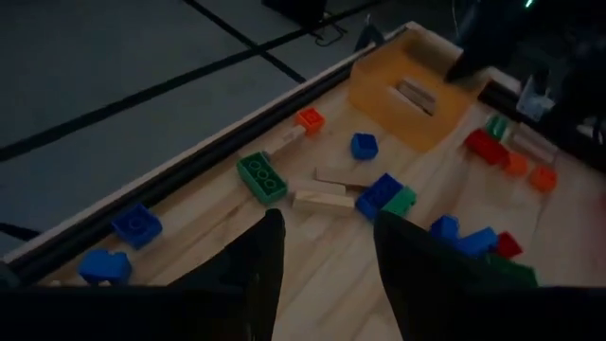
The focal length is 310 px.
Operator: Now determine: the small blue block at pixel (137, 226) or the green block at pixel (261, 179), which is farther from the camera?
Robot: Between the small blue block at pixel (137, 226) and the green block at pixel (261, 179), the more distant from the lens is the green block.
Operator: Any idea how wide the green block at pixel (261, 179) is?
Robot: The real width of the green block at pixel (261, 179) is roughly 36mm.
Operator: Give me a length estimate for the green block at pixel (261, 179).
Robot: The span of the green block at pixel (261, 179) along its longest direction is 67mm.
